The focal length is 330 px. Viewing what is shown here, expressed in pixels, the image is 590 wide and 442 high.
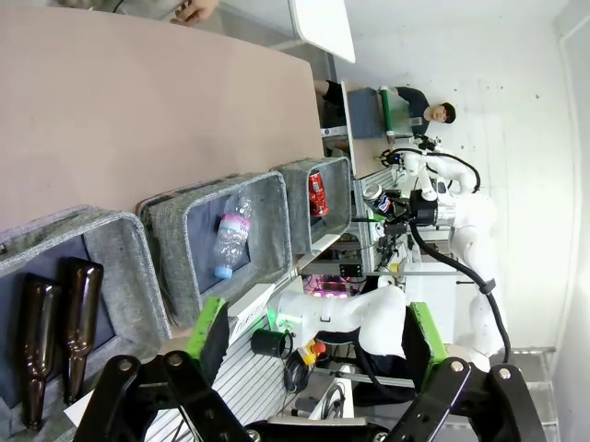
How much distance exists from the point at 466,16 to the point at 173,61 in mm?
3733

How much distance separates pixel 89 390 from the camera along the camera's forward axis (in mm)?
349

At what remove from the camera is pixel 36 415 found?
270 mm

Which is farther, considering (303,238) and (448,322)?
(448,322)

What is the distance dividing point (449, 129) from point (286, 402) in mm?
3347

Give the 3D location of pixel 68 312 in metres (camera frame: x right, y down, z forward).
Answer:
(-0.275, 0.106, 0.332)

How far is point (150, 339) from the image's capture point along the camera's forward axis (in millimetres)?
438

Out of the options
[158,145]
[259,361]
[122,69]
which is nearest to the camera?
[122,69]

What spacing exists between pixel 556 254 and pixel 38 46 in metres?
4.547

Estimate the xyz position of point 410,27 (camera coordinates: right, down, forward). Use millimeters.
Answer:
(1312, -2254, 3166)

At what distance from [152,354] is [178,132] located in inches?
14.68

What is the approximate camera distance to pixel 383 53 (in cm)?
343.5

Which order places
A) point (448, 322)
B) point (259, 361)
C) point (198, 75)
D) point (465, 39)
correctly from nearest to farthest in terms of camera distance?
point (198, 75)
point (259, 361)
point (448, 322)
point (465, 39)

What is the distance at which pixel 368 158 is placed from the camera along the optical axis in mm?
2209

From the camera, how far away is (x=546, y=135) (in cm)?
285.6

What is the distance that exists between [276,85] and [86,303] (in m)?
0.702

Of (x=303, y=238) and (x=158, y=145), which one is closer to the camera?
(x=158, y=145)

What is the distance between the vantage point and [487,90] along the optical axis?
9.943ft

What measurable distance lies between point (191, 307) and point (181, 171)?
9.32 inches

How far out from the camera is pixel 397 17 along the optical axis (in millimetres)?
3185

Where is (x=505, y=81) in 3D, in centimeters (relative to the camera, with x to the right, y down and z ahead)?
(229.9, -157.7, 289.8)

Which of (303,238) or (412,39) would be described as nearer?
(303,238)

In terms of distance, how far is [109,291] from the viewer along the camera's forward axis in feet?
1.354
